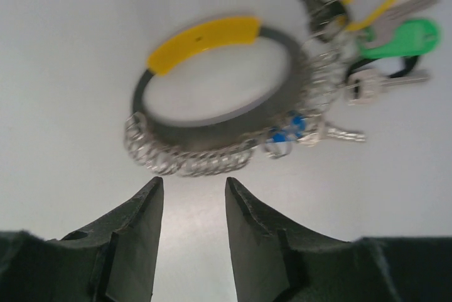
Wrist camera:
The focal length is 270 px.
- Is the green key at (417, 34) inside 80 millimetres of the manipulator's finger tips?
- no
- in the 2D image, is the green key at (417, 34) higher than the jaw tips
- yes
